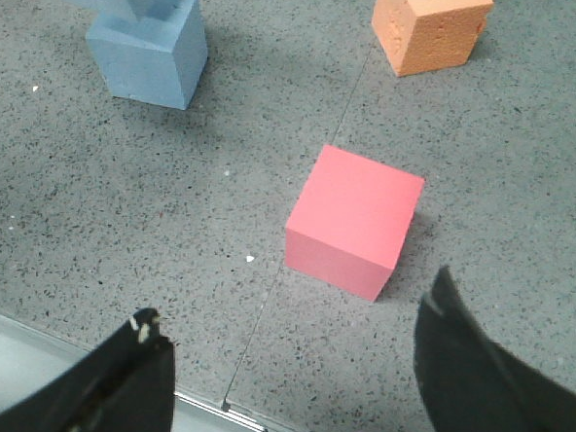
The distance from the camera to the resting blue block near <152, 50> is 12.5 inches.
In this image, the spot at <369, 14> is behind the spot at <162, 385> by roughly 12.3 inches.
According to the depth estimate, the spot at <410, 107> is 14.7 inches from the camera.
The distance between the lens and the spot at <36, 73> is 15.0 inches.
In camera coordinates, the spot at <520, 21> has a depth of 16.5 inches.
